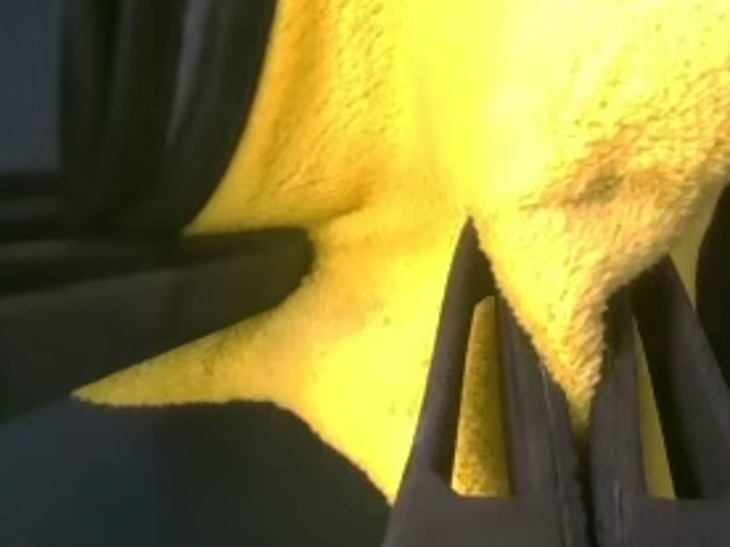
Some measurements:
### Find the distance between the spot at <667, 62> and the camera. [inches] A rough figure will do.
The spot at <667, 62> is at a depth of 4 inches.

### Can you see whether the spot at <712, 96> or the spot at <59, 328> is farther from the camera?
Out of the spot at <712, 96> and the spot at <59, 328>, the one further from the camera is the spot at <59, 328>.

### Is the spot at <567, 527> in excess of 6 inches from the lens? (yes/no)
no

### Farther one, the spot at <551, 545> or the spot at <167, 294>?
Comparing the spot at <551, 545> with the spot at <167, 294>, the object at greater depth is the spot at <167, 294>.

### How far back from the lens is the spot at <659, 535>? [inches] A rough figure will do.
From the viewpoint of this photo, the spot at <659, 535> is 3 inches away.

### The spot at <667, 62> from the spot at <659, 535>, distance? [inches] A rough figure will do.
Measured in 3D, the distance from the spot at <667, 62> to the spot at <659, 535> is 2 inches.

### What's the length of the vector from the spot at <551, 545> to the spot at <59, 328>? [inches] A rough figure will do.
The spot at <551, 545> and the spot at <59, 328> sit about 4 inches from each other.

